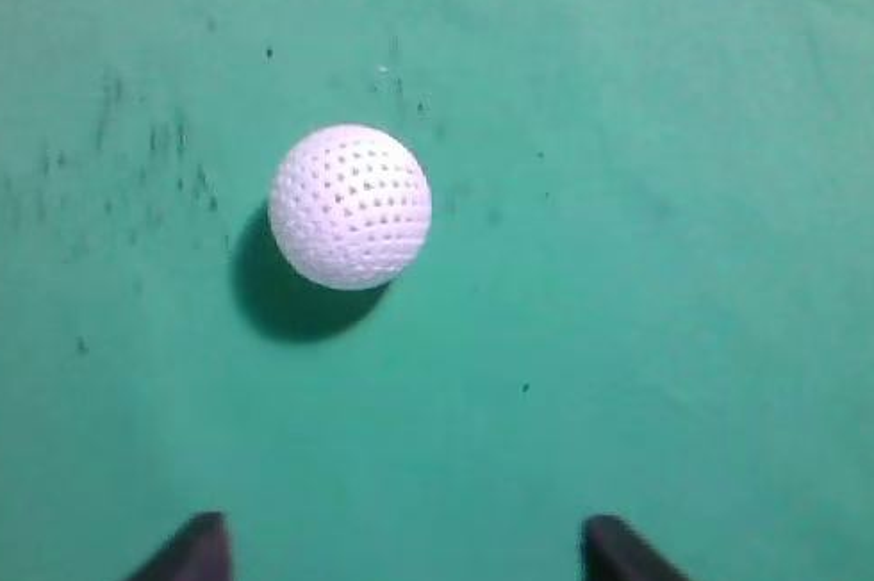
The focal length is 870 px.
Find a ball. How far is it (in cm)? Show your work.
Pixel: (350, 198)
Edges: (349, 125), (349, 289)
Apparent size = 289 - 125 = 164 px
Actual size ≈ 4.0 cm
Depth = focal length × actual size / apparent size = 870 × 4.0 / 164 = 21.2 cm
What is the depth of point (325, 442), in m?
0.239
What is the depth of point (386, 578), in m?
0.238
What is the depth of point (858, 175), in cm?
24.3
